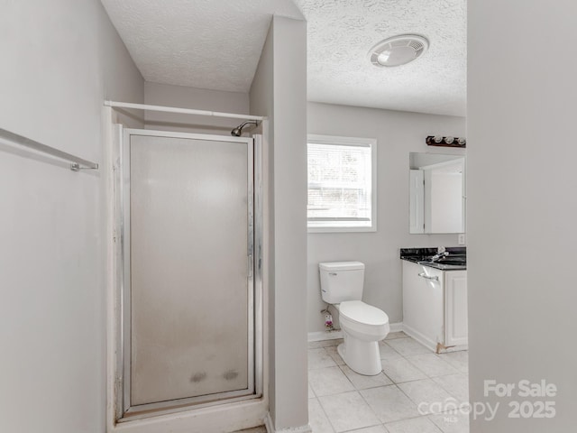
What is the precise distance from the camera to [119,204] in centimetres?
162

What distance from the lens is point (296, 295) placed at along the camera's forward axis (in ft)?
5.34

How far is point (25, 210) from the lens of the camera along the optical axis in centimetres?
92

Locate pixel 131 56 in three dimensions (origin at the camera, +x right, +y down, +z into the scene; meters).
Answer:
(-1.13, -1.15, 2.01)

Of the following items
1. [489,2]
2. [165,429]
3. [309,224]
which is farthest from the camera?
[309,224]

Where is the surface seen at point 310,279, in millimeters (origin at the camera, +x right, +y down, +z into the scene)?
(225, 638, 2836)

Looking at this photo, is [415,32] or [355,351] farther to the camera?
[355,351]

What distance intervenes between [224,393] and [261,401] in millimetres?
245

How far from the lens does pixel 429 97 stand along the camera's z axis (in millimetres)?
2748

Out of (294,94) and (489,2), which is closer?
(489,2)

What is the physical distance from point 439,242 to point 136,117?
3.25 metres

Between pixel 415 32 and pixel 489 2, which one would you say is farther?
pixel 415 32

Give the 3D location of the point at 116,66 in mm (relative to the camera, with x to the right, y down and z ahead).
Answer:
(-1071, -936, 1736)

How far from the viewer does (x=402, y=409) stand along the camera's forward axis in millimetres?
1846

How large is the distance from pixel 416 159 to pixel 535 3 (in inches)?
106

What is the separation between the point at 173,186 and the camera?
171cm

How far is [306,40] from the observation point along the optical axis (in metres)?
1.79

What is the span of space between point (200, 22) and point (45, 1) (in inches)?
32.6

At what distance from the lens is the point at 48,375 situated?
1.04m

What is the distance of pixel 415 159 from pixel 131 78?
281 centimetres

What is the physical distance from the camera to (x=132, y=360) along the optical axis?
5.47ft

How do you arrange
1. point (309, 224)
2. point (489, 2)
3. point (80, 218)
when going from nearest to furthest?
1. point (489, 2)
2. point (80, 218)
3. point (309, 224)

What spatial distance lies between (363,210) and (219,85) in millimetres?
1879
